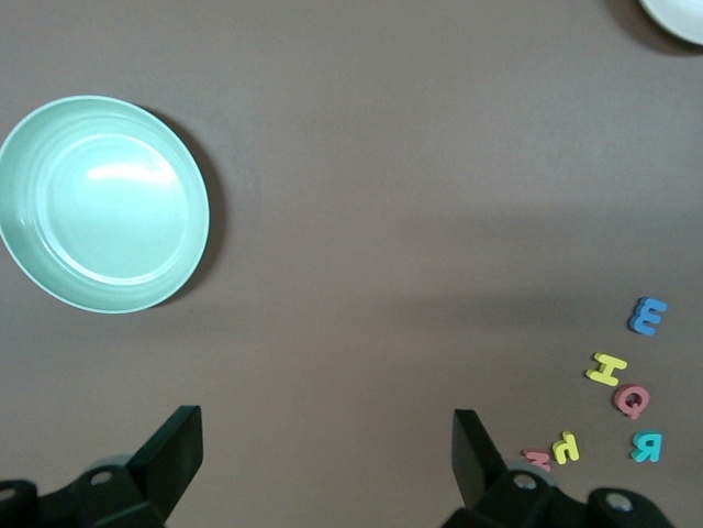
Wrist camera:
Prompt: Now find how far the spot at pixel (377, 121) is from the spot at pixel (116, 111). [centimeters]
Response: 23.6 centimeters

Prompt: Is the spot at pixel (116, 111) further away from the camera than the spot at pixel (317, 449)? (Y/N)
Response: N

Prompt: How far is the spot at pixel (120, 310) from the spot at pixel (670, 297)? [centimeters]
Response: 55.4 centimeters

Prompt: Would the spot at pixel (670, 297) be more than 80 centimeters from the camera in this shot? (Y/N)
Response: N

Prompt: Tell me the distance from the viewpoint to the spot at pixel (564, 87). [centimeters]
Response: 39.4 centimeters

